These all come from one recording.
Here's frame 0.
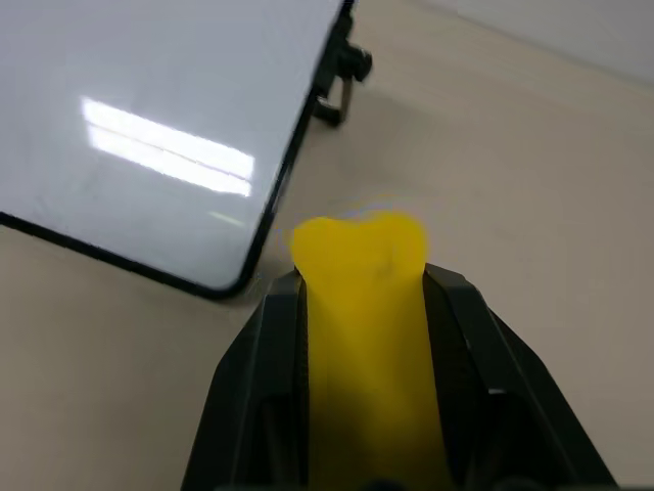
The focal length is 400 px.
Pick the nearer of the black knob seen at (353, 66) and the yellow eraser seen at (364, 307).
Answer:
the yellow eraser
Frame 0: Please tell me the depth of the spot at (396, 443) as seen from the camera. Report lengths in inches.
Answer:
3.0 inches
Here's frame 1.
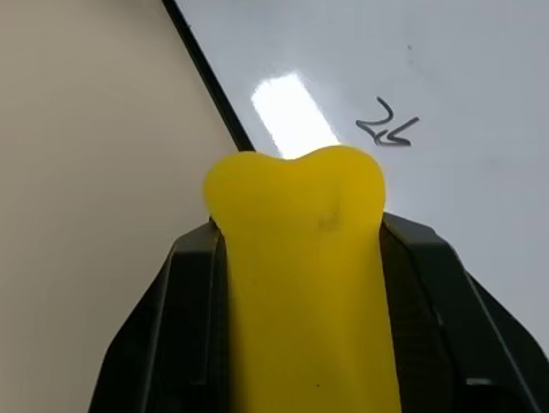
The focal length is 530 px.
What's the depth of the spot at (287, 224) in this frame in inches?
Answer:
3.6 inches
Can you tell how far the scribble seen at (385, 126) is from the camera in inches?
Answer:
7.9 inches
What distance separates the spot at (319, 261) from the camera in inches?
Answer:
3.5 inches
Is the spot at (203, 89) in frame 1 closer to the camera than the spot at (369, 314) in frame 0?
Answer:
no
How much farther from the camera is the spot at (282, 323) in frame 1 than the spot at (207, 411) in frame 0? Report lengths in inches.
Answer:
0.9 inches
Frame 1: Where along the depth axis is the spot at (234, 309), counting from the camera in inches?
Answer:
3.4 inches
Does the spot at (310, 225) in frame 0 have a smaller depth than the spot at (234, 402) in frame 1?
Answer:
no
